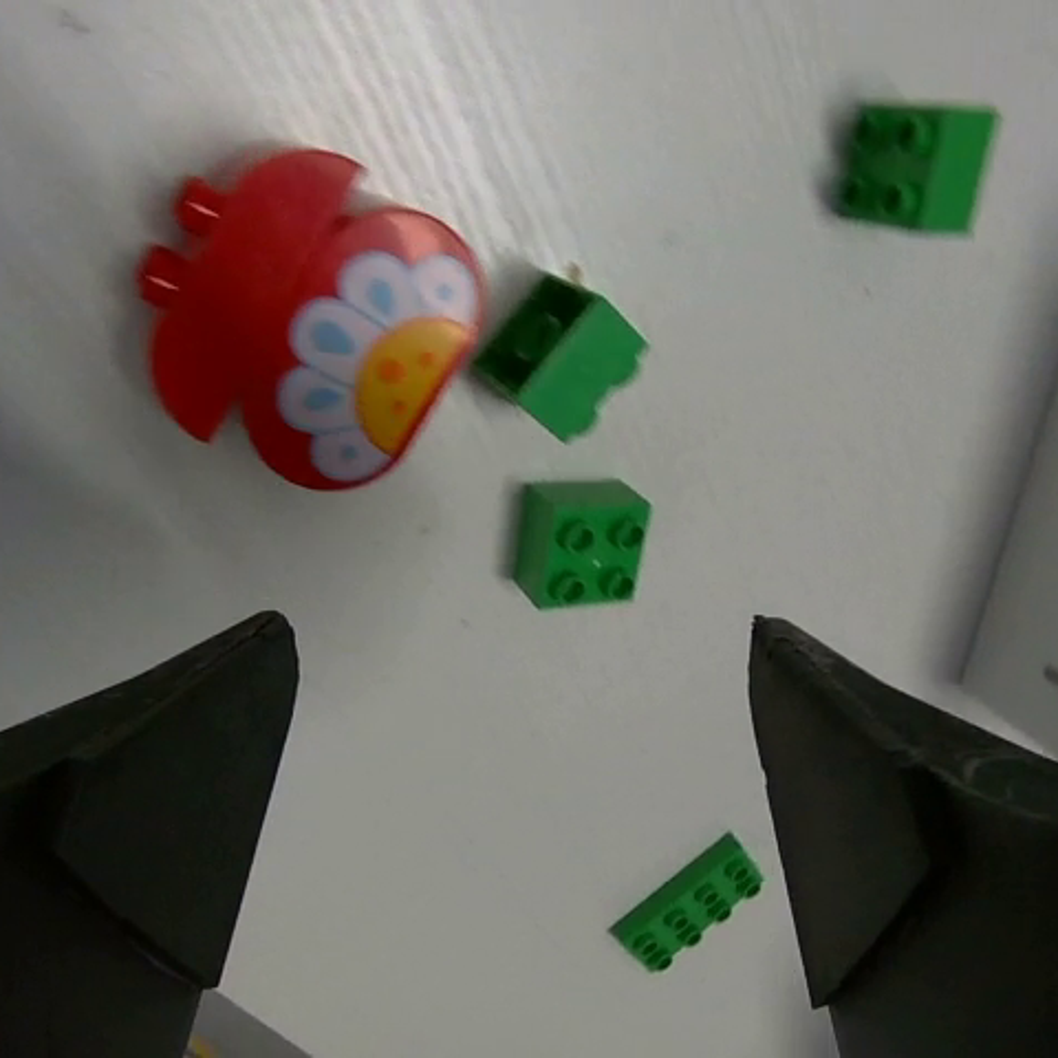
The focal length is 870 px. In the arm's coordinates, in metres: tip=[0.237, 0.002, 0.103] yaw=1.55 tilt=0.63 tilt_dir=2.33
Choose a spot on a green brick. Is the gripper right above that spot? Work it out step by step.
Green brick: at (721, 876)
Spot straight below the gripper: (365, 457)
Error right in the image ≈ 0.128 m
Error up in the image ≈ -0.205 m
Image right, in the arm's axes = (cos(yaw), sin(yaw)) = (cos(1.55), sin(1.55)) = (0.021, 1.000)
Image up, in the arm's axes = (-sin(yaw), cos(yaw)) = (-1.000, 0.021)
Move = error right × image right + error up × image up = 0.128 × (0.021, 1.000) + (-0.205) × (-1.000, 0.021) = (0.208, 0.124) m
New position = tip + move = (0.237, 0.002) + (0.208, 0.124) = (0.445, 0.126) m
Length of the move = √(0.208² + 0.124²) = 0.242 m
Lined up (within 0.02 m)? 0.242 ≥ 0.02, so no
